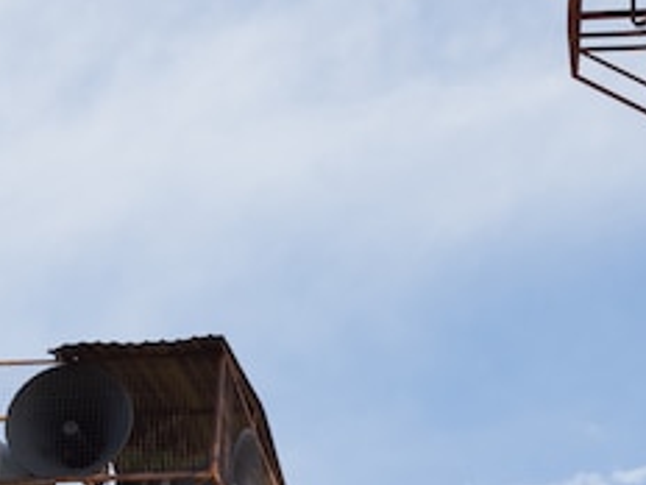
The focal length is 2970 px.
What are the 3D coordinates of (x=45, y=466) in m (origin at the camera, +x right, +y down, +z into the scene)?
(-4.42, 3.58, 47.56)

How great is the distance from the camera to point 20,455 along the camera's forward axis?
156 ft

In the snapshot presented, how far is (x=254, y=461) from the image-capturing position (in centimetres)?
5048

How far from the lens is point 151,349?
4885 centimetres

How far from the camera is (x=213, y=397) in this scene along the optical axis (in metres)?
49.3

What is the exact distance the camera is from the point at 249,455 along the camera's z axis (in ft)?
165

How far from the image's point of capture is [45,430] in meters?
47.7

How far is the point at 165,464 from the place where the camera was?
49610 millimetres

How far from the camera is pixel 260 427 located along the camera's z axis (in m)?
51.3

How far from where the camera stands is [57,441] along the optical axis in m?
47.6
